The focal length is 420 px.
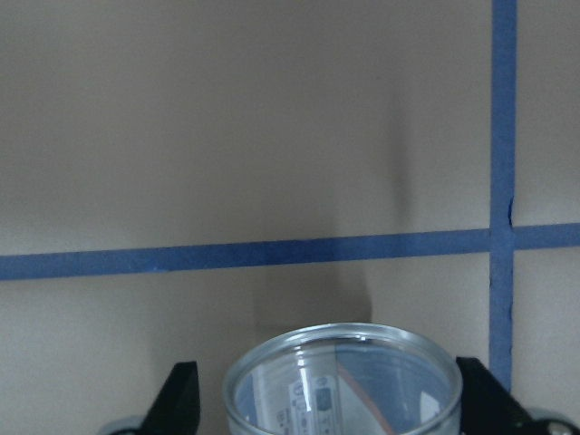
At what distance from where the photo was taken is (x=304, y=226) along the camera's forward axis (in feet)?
0.569

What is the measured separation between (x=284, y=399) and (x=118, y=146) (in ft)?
0.400

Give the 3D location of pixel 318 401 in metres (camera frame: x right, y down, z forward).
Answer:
(0.010, 0.078, 0.174)

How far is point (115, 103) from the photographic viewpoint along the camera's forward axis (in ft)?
0.533

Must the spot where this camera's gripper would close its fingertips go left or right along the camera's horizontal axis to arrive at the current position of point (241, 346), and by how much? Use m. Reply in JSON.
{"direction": "left", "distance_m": 0.034}

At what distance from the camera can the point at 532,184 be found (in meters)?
0.175

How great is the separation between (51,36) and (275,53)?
0.086 meters

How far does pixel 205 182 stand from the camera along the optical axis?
0.168 m

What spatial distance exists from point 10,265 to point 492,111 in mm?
204

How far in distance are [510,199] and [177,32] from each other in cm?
15.0

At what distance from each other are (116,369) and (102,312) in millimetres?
26

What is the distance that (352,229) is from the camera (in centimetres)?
17.5

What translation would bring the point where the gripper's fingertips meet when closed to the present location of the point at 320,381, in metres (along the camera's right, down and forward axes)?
(0.000, 0.010, 0.015)

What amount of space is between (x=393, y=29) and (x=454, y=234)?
87 mm

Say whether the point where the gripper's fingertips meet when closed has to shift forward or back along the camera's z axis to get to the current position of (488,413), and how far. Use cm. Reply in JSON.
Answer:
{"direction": "back", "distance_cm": 4.1}

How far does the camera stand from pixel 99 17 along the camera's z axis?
15.9cm

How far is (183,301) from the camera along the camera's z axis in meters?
0.175

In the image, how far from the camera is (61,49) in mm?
159

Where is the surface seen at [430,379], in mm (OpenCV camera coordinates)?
(54, 65, 166)

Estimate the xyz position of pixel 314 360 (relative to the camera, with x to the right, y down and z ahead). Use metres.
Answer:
(0.008, 0.061, 0.175)

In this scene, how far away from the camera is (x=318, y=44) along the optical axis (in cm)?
16.3

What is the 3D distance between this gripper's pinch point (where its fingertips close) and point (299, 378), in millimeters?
19
